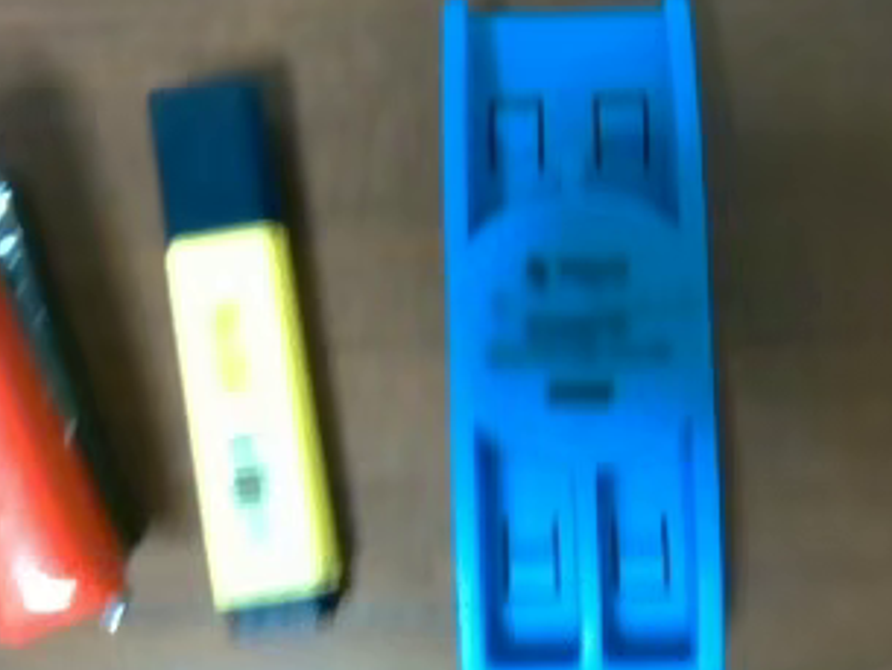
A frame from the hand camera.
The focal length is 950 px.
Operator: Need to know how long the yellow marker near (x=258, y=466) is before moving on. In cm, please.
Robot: 11.2
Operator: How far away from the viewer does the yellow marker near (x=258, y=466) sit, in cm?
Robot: 19.2
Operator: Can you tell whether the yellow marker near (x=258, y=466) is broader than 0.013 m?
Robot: Yes.
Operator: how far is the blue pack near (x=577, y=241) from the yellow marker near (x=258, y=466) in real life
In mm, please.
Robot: 78
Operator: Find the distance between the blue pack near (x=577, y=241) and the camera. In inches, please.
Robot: 7.2
